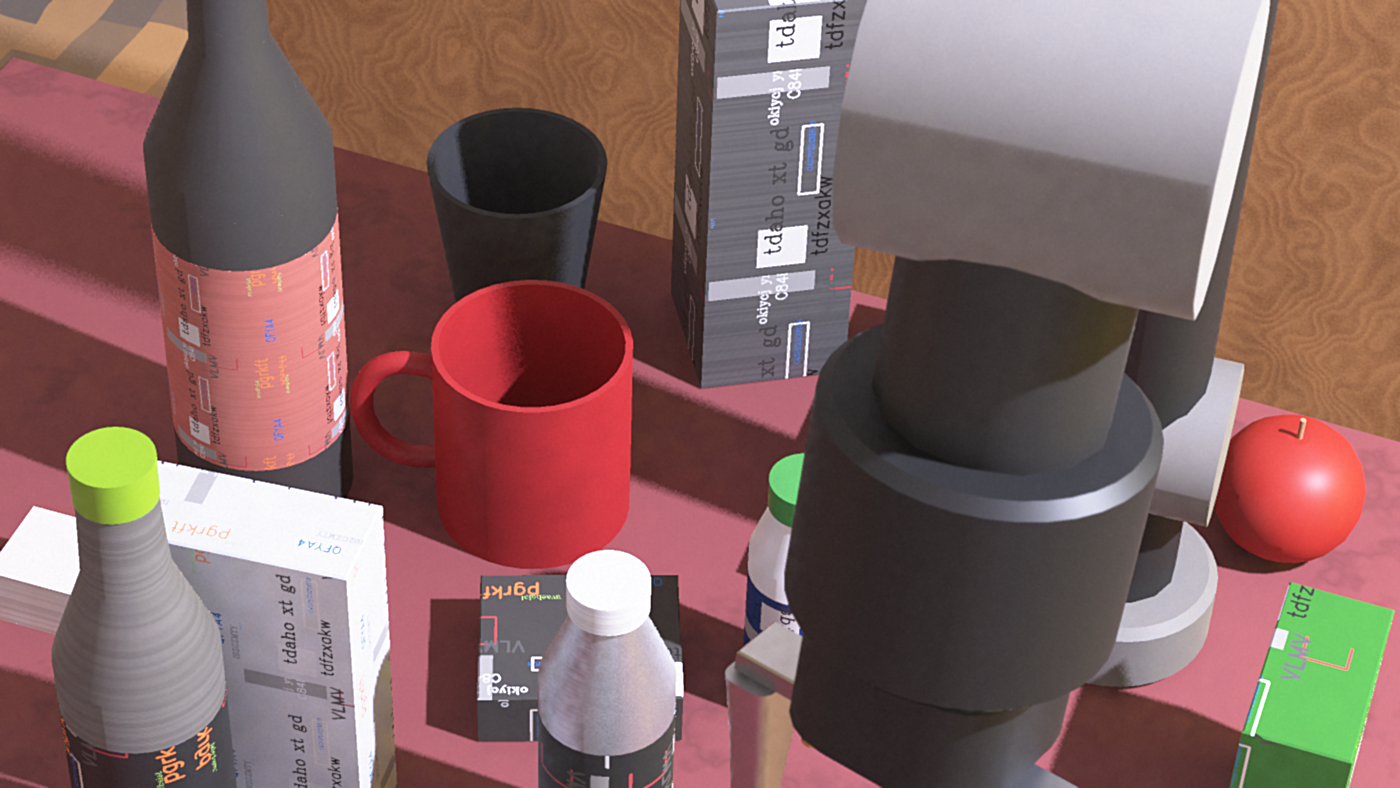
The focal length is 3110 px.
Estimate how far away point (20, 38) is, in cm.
284.1
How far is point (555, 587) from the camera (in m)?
1.295
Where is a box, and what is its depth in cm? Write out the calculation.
Position in the image: (1312, 692)
Endpoints: (1257, 684), (1367, 712)
Size in the image = √((1367 - 1257)² + (712 - 684)²) = 114 px
True size ≈ 4.2 cm
Distance from the camera = focal length × true size / size in the image = 3110 × 4.2 / 114 = 114.6 cm
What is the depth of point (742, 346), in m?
1.416
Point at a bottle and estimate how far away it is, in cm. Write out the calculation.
Position in the image: (606, 684)
Endpoints: (538, 669), (675, 669)
Size in the image = 675 - 538 = 137 px
True size ≈ 5.0 cm
Distance from the camera = focal length × true size / size in the image = 3110 × 5.0 / 137 = 113.5 cm
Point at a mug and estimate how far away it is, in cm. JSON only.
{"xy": [521, 456], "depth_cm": 129.5}
